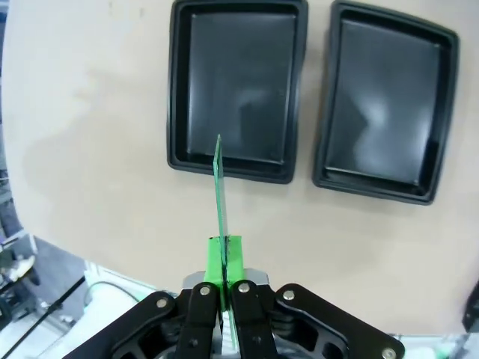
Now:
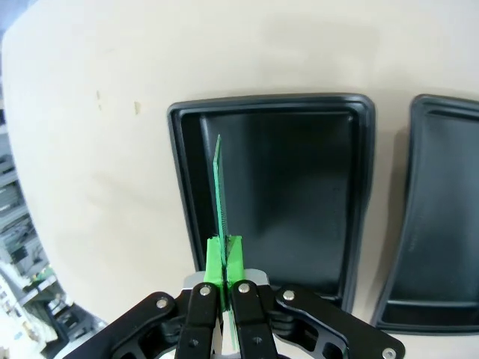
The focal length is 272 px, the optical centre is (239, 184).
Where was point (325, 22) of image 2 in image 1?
out of view
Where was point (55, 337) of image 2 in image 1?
[1, 313]
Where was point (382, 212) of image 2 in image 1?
[317, 85]
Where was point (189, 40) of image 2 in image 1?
out of view
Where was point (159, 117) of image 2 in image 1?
[159, 18]
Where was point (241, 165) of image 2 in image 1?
[216, 48]
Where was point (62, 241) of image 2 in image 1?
[32, 151]
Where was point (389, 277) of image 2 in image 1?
[324, 124]
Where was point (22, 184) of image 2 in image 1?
[4, 100]
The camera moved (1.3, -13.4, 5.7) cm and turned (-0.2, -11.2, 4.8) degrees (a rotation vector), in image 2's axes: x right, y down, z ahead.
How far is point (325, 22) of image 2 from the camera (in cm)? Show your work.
Same point in image 1: out of view, so can't triangulate
Depth ≈ 15.3 cm
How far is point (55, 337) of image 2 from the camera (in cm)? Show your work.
Same point in image 1: (1, 313)
Lens distortion: too large to triangulate
Depth ≈ 190.0 cm
